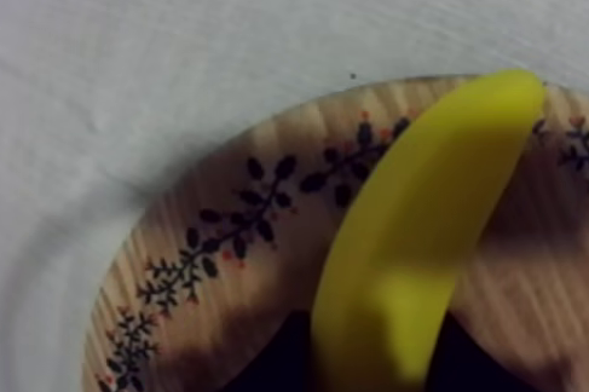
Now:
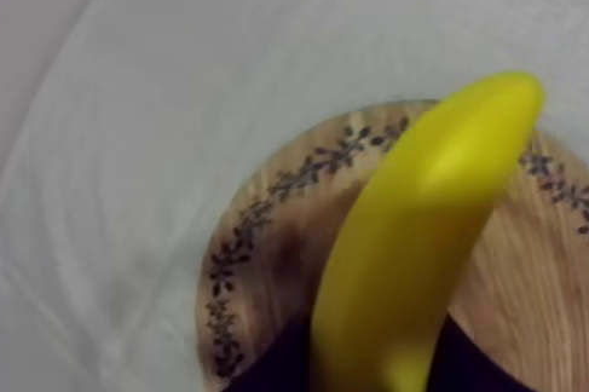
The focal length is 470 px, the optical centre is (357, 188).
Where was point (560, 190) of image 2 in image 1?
out of view
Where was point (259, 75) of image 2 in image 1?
[97, 83]
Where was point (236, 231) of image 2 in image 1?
[114, 361]
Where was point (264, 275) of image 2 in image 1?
out of view
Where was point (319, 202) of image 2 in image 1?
[230, 308]
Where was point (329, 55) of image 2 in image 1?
[204, 20]
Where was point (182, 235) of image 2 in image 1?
[55, 356]
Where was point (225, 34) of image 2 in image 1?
[46, 25]
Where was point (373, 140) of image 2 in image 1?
[305, 181]
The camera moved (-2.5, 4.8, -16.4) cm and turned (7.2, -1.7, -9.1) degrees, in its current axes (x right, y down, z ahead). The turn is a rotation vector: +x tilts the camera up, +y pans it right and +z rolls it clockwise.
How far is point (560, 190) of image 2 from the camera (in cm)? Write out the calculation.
Match in image 1: out of view, so can't triangulate
Depth ≈ 29.7 cm
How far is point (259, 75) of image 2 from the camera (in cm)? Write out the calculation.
Match in image 1: (97, 83)
Lens distortion: too large to triangulate
Depth ≈ 34.9 cm
